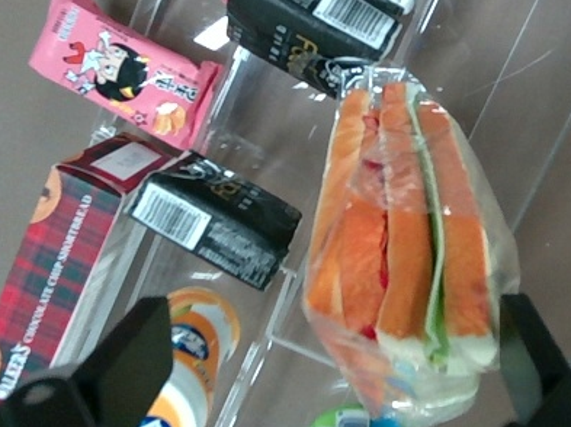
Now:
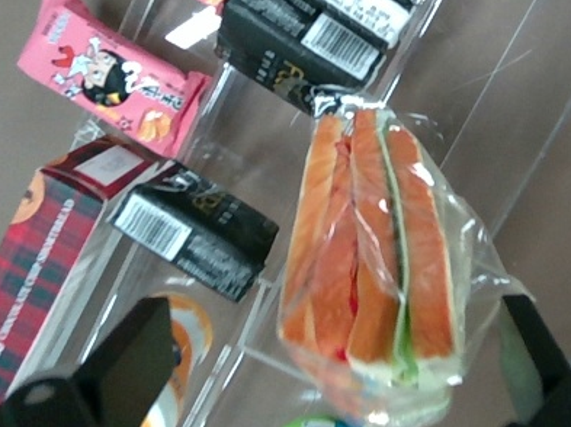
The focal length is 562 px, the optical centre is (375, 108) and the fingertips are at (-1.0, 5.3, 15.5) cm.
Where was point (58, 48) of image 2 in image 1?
[69, 45]
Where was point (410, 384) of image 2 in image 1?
[439, 368]
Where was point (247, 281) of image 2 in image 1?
[271, 267]
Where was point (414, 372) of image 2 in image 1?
[445, 353]
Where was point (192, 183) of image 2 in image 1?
[210, 171]
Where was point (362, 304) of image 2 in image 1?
[393, 278]
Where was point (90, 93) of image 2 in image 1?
[103, 89]
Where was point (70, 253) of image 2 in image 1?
[91, 251]
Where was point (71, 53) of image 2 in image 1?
[82, 49]
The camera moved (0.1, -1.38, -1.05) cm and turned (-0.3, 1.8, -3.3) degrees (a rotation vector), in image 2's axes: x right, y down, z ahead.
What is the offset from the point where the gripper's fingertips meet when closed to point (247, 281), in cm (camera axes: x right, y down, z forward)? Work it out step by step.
Match in image 1: (271, 267)
Lens distortion: small
Corrected for the turn = (271, 267) rotated by (0.3, -1.8, 3.3) degrees = (244, 258)
Shift in y = 258 - 281 = -23 px
Pixels from centre = 258 - 108 = 150 px
Depth = (focal length * move down - pixels from centre * move ahead) / shift = (562 * (-1.38) - 150 * (-1.05)) / (-23) = (-775.56 - (-157.5)) / (-23) = -618.06 / (-23) = 26.9 cm
Right of the camera = (x - centre x) * depth / focal length = (247 - 375) * 26.9 / 562 = -6.1 cm
Down from the camera = (y - centre y) * depth / focal length = (281 - 108) * 26.9 / 562 = 8.3 cm
Offset = (right, down, depth) - fingertips = (-6.1, 8.3, 26.9) - (-1.0, 5.3, 15.5) = (-5.1, 3.0, 11.4) cm
Between the fingers? no
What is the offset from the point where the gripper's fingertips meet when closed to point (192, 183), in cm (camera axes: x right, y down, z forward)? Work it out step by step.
Match in image 1: (210, 171)
Lens distortion: small
Corrected for the turn = (210, 171) rotated by (0.3, -1.8, 3.3) degrees = (187, 158)
Shift in y = 158 - 183 = -25 px
Pixels from centre = 158 - 108 = 50 px
Depth = (focal length * move down - pixels from centre * move ahead) / shift = (562 * (-1.38) - 50 * (-1.05)) / (-25) = (-775.56 - (-52.5)) / (-25) = -723.06 / (-25) = 28.9 cm
Right of the camera = (x - centre x) * depth / focal length = (192 - 375) * 28.9 / 562 = -9.4 cm
Down from the camera = (y - centre y) * depth / focal length = (183 - 108) * 28.9 / 562 = 3.9 cm
Offset = (right, down, depth) - fingertips = (-9.4, 3.9, 28.9) - (-1.0, 5.3, 15.5) = (-8.4, -1.4, 13.4) cm
Between the fingers? no
